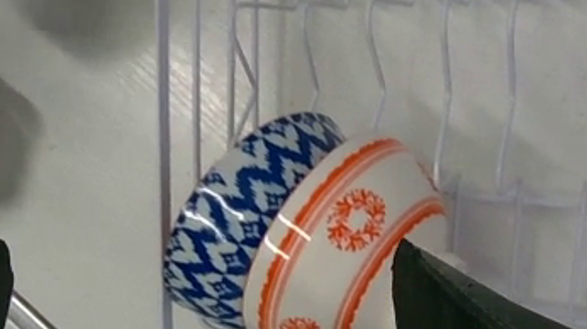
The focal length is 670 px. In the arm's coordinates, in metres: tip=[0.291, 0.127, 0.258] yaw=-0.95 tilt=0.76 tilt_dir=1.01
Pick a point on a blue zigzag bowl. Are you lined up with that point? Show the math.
Blue zigzag bowl: pixel (229, 212)
Where the gripper would land if lowered straight down: (322, 167)
Gap right in the image ≈ -0.036 m
Gap up in the image ≈ -0.020 m
Image right, in the arm's axes = (cos(yaw), sin(yaw)) = (cos(-0.95), sin(-0.95)) = (0.582, -0.813)
Image up, in the arm's axes = (-sin(yaw), cos(yaw)) = (0.813, 0.582)
Move = gap right × image right + gap up × image up = -0.036 × (0.582, -0.813) + (-0.020) × (0.813, 0.582) = (-0.037, 0.018) m
Goal = tip + move = (0.291, 0.127) + (-0.037, 0.018) = (0.254, 0.145) m
Distance to move = √((-0.037)² + 0.018²) = 0.041 m
Lined up (within 0.02 m)? 0.041 ≥ 0.02, so no
